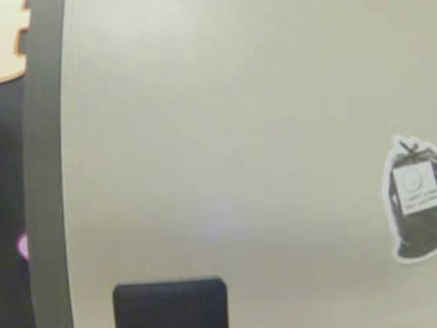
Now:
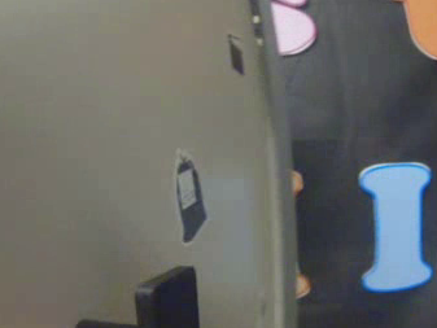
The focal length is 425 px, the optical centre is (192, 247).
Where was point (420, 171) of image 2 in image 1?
out of view
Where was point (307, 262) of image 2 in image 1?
hidden
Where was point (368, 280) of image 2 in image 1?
out of view
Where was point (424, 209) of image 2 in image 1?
out of view
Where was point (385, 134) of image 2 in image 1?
out of view
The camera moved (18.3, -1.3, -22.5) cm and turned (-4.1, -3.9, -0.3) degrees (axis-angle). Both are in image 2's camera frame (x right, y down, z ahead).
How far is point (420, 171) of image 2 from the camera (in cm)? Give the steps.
In image 1: out of view, so can't triangulate
Estimated depth ≈ 85.1 cm
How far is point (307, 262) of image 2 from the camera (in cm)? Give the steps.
In image 1: hidden, so can't triangulate
Estimated depth ≈ 93.5 cm
